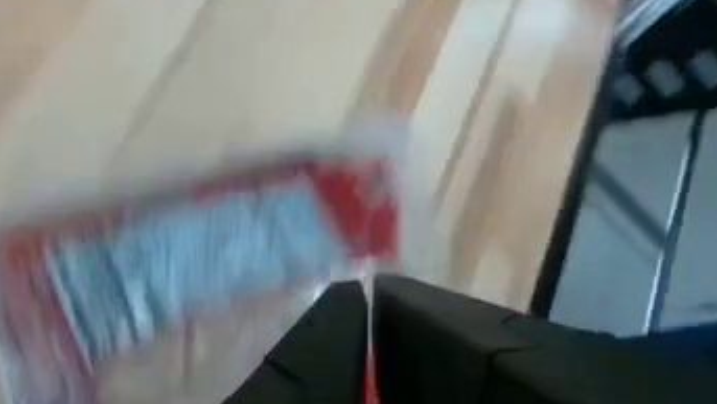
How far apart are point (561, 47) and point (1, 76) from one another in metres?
0.375

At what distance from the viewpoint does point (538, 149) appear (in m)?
0.464

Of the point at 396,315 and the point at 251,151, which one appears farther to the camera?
the point at 251,151

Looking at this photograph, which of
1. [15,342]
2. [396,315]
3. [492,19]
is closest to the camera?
[396,315]

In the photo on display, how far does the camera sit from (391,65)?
0.383 metres

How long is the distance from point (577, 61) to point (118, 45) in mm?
344

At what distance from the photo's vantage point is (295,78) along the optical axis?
349 millimetres

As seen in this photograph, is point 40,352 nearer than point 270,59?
Yes

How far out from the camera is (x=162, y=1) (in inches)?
12.07

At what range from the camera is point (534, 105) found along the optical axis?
46.4 cm

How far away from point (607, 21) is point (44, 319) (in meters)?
0.472

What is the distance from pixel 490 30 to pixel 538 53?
5.2cm

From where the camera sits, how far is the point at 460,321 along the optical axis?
0.265 ft

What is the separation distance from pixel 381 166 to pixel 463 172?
64mm

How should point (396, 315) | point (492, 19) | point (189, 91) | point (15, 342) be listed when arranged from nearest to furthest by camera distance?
point (396, 315), point (15, 342), point (189, 91), point (492, 19)

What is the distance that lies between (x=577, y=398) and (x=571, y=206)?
44.6 cm

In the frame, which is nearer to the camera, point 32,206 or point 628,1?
point 32,206

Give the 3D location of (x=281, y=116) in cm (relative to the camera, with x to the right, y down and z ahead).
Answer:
(-4.0, -4.4, 34.2)

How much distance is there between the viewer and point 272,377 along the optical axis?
0.073m

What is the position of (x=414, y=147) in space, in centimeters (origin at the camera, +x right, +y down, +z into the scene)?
(3.1, -3.1, 38.9)

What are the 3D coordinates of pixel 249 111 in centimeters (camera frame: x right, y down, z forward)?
(-5.4, -4.4, 33.1)

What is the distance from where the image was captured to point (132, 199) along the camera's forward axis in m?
0.284

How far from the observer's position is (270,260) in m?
0.301
